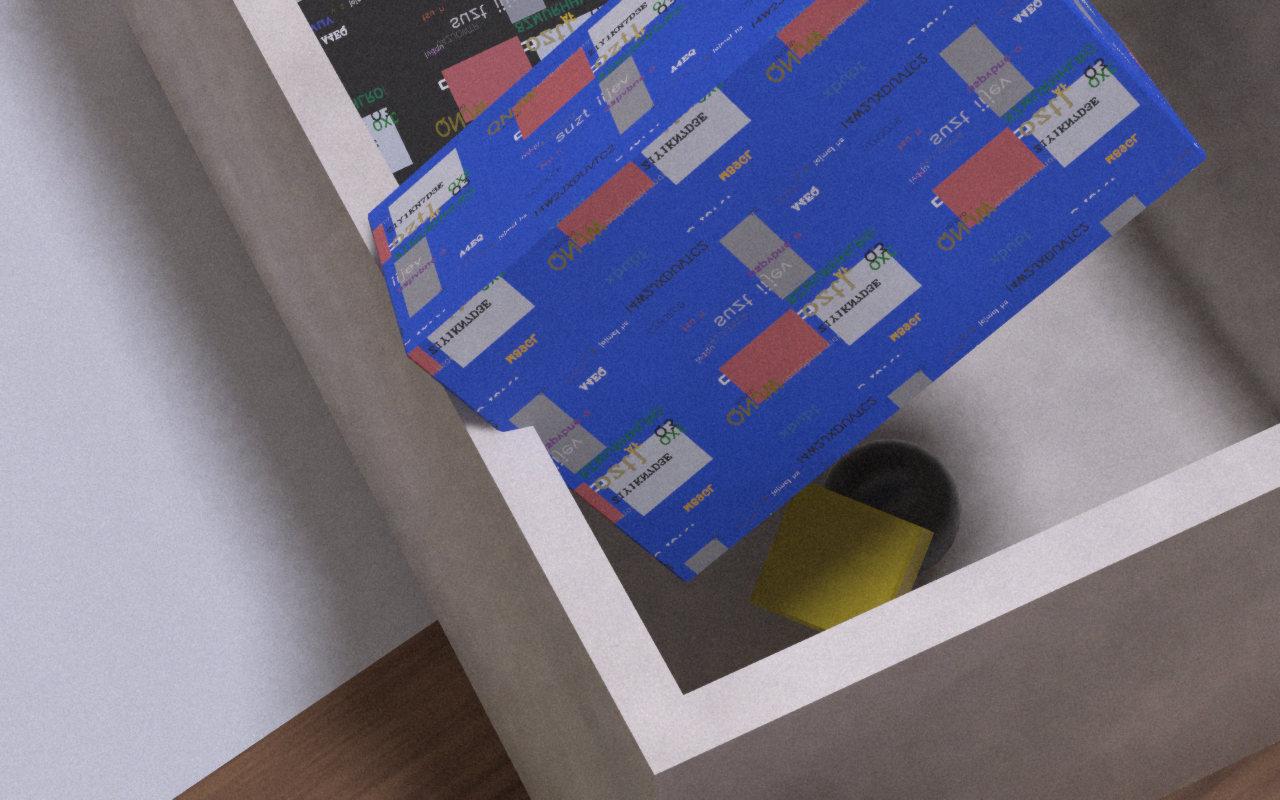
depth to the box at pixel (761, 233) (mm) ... 672
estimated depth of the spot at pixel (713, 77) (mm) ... 650
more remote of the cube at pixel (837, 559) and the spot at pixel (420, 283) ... cube at pixel (837, 559)
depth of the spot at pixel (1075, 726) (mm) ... 743
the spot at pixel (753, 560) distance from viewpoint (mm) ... 858
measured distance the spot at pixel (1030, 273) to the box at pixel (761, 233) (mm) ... 67
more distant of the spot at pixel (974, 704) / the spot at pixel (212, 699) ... spot at pixel (212, 699)
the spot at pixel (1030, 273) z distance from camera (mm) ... 694
